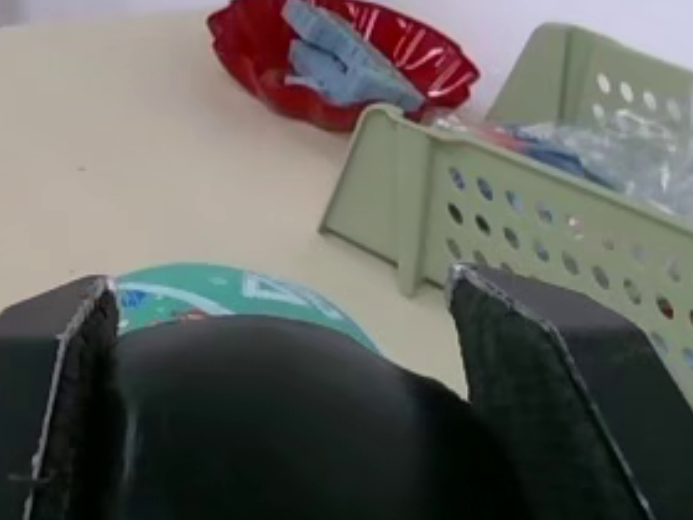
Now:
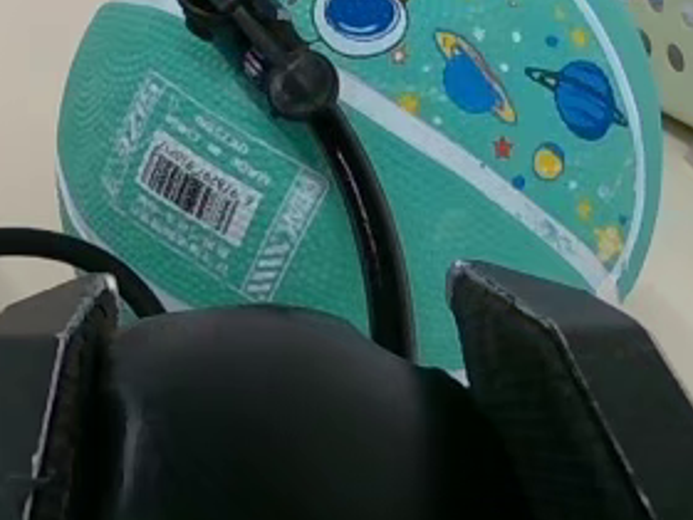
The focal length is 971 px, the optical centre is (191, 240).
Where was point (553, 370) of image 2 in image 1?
on the gripper
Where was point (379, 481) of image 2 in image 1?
on the gripper
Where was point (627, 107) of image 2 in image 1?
hidden
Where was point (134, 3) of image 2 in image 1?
hidden
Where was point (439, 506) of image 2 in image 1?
on the gripper
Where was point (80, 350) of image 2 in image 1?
on the gripper
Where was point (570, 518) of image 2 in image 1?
on the gripper
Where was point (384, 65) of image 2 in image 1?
hidden
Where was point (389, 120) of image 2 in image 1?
out of view
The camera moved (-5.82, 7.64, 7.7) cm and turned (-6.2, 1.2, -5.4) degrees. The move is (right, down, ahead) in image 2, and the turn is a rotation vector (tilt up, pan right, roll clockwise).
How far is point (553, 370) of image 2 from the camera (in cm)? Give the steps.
Match in image 1: it moves with the camera, so can't triangulate
Depth ≈ 7.1 cm
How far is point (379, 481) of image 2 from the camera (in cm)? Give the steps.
Match in image 1: it moves with the camera, so can't triangulate
Depth ≈ 7.2 cm
